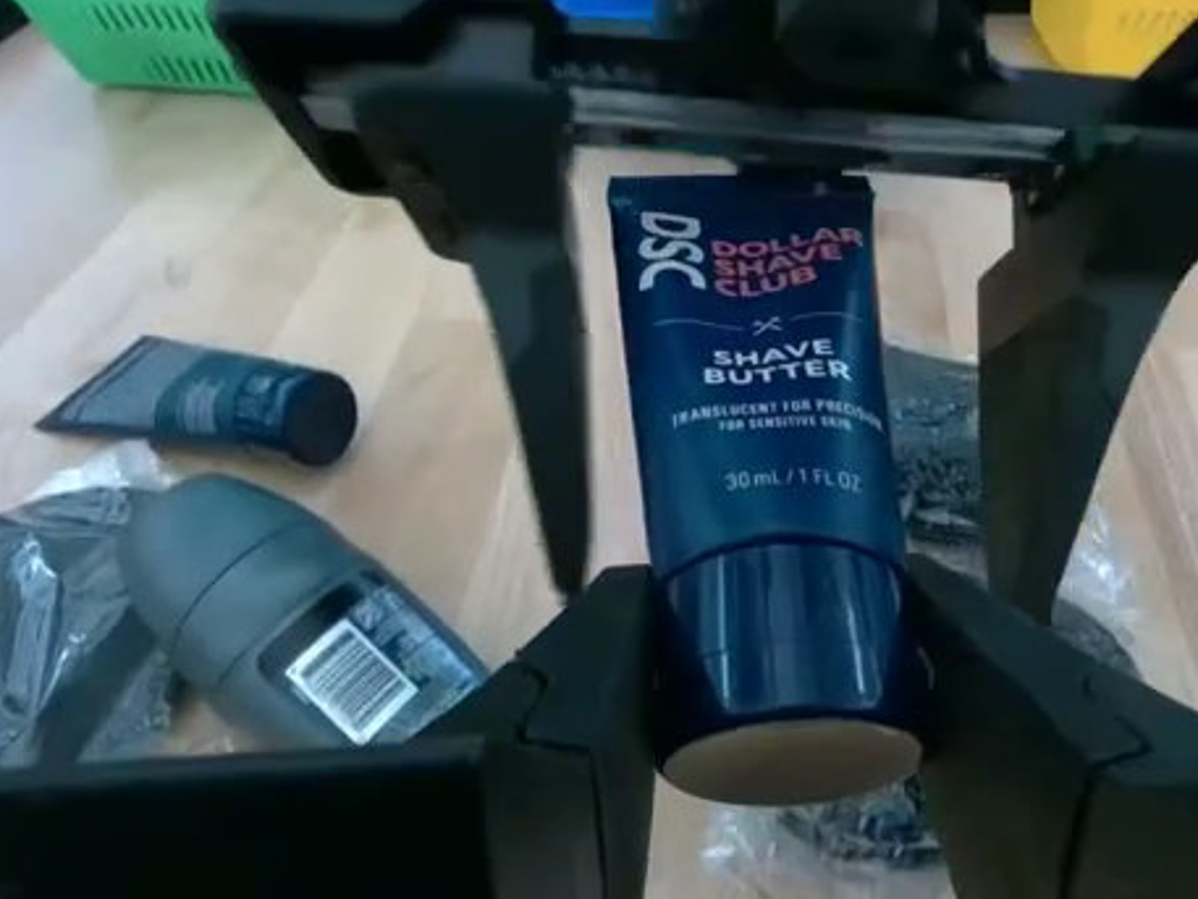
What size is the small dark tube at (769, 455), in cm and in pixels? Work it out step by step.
Real size ≈ 7.9 cm
Edge pixels: (745, 176), (799, 800)
Apparent size = √((799 − 745)² + (800 − 176)²) = 626 px
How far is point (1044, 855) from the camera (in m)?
0.069
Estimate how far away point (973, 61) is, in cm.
13.5
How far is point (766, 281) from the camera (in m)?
0.107
